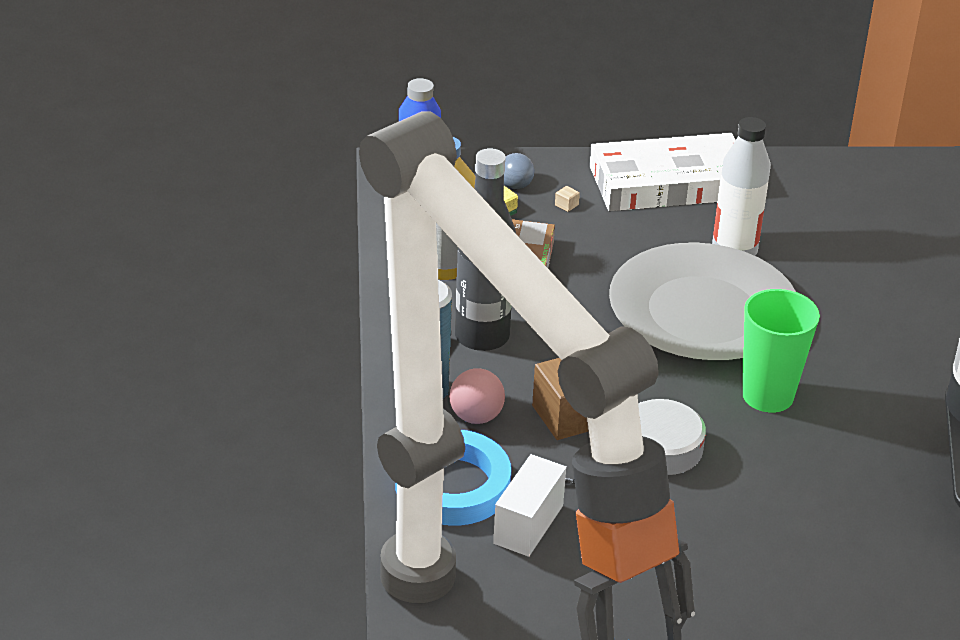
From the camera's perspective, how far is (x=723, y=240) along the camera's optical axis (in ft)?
7.719

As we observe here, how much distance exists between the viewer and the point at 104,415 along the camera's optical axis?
3.185m

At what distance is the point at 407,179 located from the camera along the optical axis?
1.644 m

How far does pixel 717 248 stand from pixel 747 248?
3.5 cm

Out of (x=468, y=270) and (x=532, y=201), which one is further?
(x=532, y=201)

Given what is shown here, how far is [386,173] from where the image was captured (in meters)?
1.653

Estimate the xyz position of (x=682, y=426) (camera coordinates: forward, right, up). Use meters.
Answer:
(2.081, 0.204, -0.107)

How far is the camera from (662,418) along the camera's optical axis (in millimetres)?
2090

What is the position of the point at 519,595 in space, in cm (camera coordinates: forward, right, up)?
(193.8, 3.7, -25.9)

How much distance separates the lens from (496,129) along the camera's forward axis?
3.852 m

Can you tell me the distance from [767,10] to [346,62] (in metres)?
0.889

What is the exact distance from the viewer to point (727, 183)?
2.308 m

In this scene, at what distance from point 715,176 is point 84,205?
60.18 inches

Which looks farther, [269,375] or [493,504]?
[269,375]

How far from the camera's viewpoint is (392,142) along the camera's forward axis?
1639 mm

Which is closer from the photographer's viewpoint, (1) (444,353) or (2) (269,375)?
(1) (444,353)

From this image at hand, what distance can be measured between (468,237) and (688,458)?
1.716 ft
